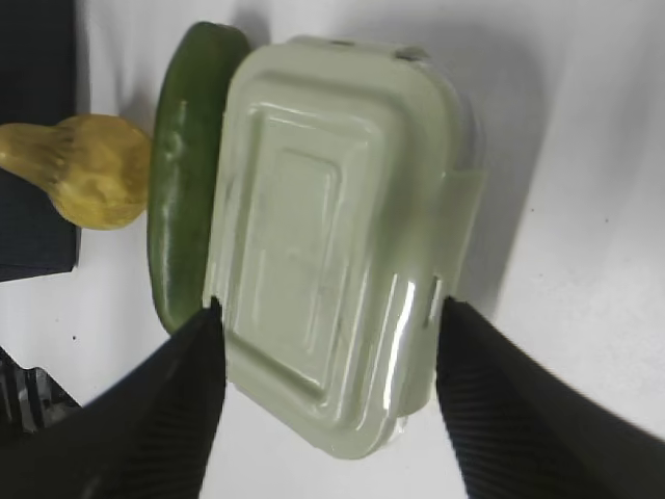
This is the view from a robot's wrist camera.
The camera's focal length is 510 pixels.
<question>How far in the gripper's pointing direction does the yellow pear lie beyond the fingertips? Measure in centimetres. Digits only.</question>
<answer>18.0</answer>
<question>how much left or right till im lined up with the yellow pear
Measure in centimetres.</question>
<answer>13.1 left</answer>
